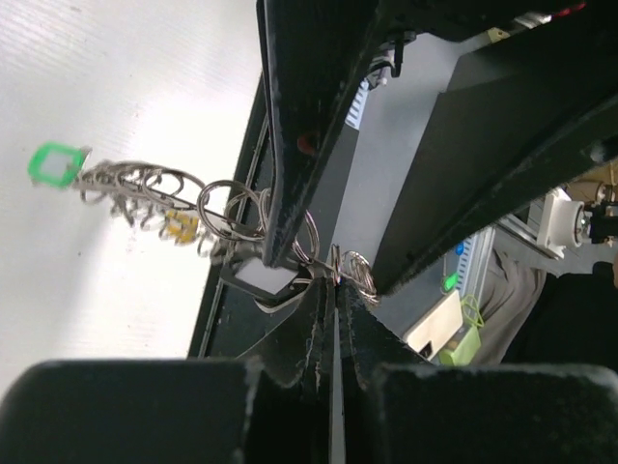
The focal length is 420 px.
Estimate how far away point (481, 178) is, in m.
0.095
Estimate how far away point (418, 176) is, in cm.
12.5
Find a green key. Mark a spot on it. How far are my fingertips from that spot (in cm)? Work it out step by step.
Where the fingertips would meet: pixel (337, 287), depth ≈ 14.9 cm
Green key: pixel (58, 159), depth ≈ 32.3 cm
Ahead = object depth - fingertip depth = 32.3 - 14.9 = 17.4 cm
Right of the fingertips ≈ -21.9 cm
Down from the fingertips ≈ -7.7 cm
Total distance = √(ahead² + right² + down²) = √(17.4² + (-21.9)² + (-7.7)²) = 29.0 cm
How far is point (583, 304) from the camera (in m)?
1.014
